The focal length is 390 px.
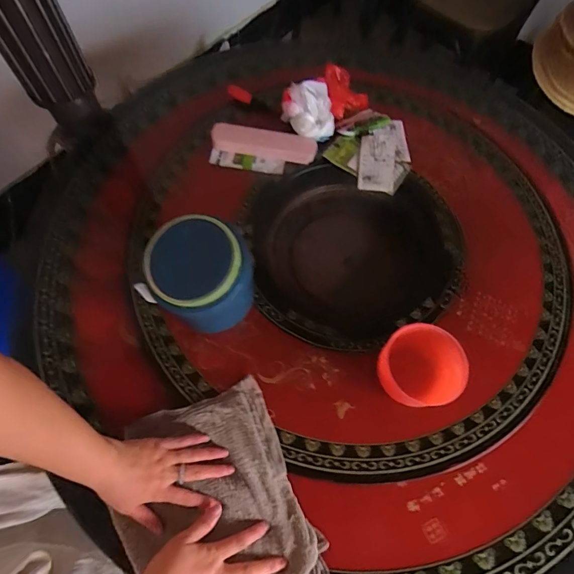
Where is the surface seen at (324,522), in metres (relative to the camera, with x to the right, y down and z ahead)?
(0.052, 0.324, 0.530)

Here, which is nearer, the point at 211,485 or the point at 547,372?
the point at 211,485

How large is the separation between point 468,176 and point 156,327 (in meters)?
0.65

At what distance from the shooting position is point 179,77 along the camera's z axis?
31.80 inches

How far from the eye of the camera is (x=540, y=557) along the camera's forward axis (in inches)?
20.96

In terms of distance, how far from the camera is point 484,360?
1.971ft

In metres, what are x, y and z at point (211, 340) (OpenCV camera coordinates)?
(-0.116, 0.081, 0.590)

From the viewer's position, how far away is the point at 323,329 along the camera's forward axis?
61.0cm

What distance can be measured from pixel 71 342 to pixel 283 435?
1.174 ft

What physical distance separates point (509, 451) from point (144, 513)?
1.749 feet

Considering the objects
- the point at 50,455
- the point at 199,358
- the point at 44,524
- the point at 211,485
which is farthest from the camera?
the point at 44,524

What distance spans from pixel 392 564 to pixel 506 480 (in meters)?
0.21

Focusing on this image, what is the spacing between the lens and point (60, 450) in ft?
1.34

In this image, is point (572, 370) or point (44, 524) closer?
point (572, 370)

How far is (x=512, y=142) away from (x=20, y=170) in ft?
4.19

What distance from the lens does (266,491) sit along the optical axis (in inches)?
20.53

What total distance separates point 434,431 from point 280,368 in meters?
0.24

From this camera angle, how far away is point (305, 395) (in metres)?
0.57

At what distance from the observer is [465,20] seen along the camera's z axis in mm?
1397

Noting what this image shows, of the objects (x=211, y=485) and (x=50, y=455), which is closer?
(x=50, y=455)

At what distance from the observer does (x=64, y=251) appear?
672mm

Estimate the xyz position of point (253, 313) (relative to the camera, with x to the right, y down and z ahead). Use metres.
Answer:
(-0.053, 0.043, 0.613)

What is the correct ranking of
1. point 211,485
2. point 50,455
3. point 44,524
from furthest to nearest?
point 44,524
point 211,485
point 50,455
